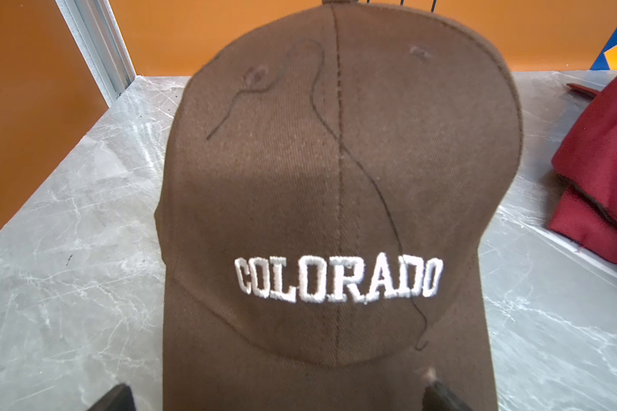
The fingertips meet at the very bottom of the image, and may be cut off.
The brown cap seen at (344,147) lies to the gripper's right.
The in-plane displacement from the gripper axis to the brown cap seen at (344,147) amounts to 0.7 in right and 2.7 in up.
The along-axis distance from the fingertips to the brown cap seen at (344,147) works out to 1.0 in.
